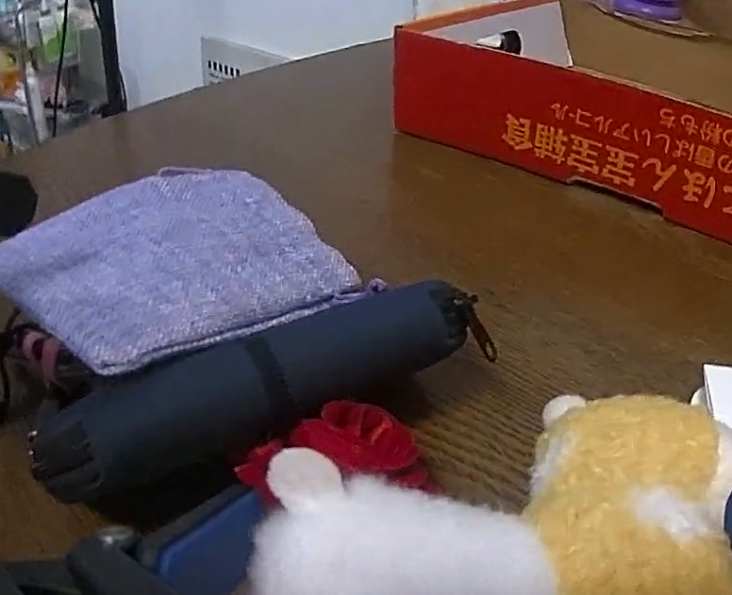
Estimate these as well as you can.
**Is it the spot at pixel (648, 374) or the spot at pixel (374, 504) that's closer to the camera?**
The spot at pixel (374, 504).

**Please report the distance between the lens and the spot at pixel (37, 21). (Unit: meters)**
About 1.463m.

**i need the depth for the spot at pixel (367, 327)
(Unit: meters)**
About 0.197m.

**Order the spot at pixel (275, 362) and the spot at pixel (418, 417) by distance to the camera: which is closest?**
The spot at pixel (275, 362).

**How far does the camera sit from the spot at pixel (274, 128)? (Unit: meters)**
About 0.472m.

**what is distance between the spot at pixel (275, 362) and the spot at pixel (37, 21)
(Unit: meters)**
About 1.645m.

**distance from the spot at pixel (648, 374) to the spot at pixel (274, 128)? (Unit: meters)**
About 0.315m.

